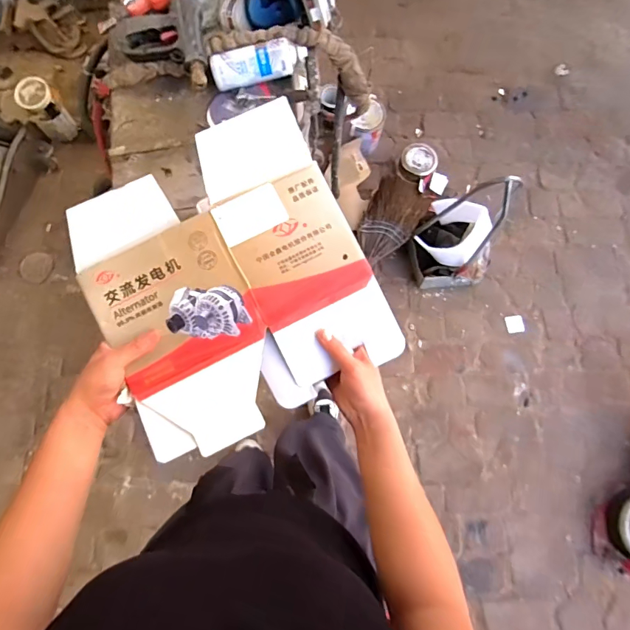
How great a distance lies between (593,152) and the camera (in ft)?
5.460

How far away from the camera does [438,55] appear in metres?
1.765

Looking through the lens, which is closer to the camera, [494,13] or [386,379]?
[386,379]

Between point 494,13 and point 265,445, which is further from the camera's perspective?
point 494,13

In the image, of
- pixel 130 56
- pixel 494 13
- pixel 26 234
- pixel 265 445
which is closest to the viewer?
pixel 130 56

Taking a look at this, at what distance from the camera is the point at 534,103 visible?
1.723 meters

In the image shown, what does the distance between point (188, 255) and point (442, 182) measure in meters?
1.334

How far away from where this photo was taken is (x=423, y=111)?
1695 millimetres

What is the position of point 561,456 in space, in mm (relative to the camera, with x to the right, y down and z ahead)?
(850, 488, 1446)

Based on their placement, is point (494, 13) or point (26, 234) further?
point (494, 13)

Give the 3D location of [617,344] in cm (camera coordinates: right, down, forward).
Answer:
(109.4, 10.8, 151.3)

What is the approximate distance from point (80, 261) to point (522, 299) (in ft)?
4.877

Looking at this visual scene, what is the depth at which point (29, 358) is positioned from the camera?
1.438 m

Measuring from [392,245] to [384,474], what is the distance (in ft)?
3.811

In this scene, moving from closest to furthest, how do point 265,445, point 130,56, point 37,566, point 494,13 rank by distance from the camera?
point 37,566, point 130,56, point 265,445, point 494,13

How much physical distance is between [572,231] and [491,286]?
399 millimetres

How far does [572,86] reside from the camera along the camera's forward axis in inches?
69.46

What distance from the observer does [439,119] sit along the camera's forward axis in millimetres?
1683

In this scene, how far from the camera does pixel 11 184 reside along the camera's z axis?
153.7 cm

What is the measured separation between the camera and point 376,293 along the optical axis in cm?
50.8

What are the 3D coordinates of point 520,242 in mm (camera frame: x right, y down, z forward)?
(795, -281, 1621)

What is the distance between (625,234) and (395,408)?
1.106m

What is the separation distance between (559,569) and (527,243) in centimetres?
114.7
